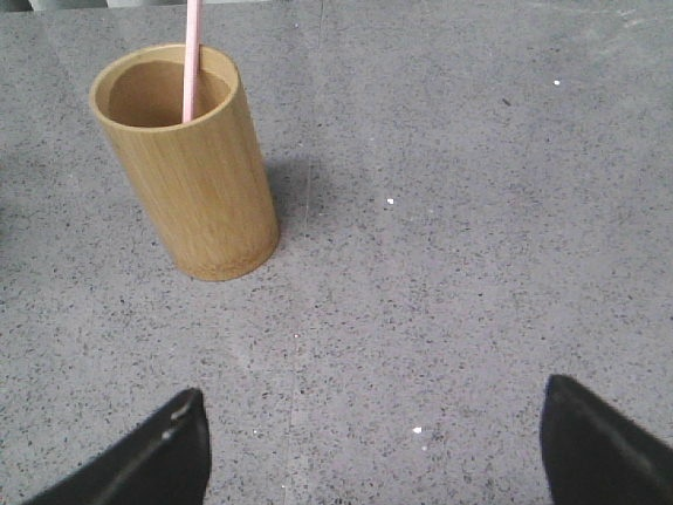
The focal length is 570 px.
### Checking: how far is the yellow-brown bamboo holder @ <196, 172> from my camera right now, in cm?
31.4 cm.

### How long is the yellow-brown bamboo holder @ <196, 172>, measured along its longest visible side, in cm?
14.8 cm.

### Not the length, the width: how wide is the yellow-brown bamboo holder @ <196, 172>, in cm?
7.5 cm.

